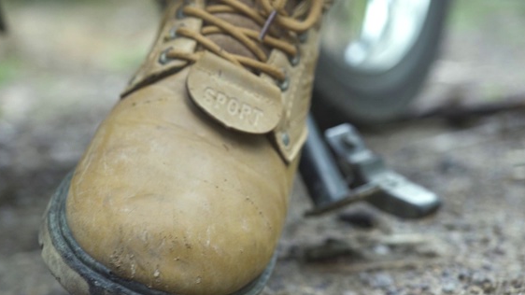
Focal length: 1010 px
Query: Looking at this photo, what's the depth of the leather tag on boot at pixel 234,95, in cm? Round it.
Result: 51 cm
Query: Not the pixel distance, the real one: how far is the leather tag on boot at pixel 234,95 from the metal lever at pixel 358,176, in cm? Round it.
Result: 12 cm
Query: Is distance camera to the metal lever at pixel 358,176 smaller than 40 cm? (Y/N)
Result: N
